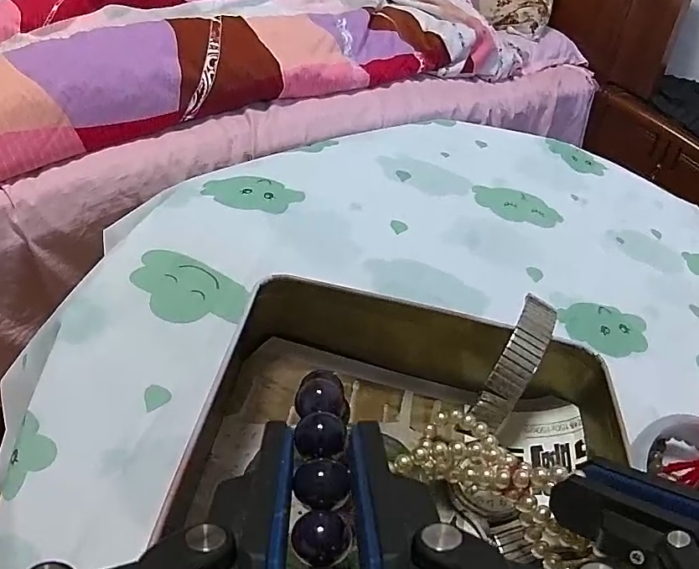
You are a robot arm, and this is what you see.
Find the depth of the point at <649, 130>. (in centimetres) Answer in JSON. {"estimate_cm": 125}
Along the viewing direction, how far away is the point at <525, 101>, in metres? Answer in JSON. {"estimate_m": 1.16}
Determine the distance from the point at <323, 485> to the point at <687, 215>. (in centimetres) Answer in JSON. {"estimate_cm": 46}
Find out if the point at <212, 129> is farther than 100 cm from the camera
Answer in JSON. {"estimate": false}
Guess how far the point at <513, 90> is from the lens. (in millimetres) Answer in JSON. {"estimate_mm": 1153}
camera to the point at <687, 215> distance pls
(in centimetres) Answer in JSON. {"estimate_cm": 41}
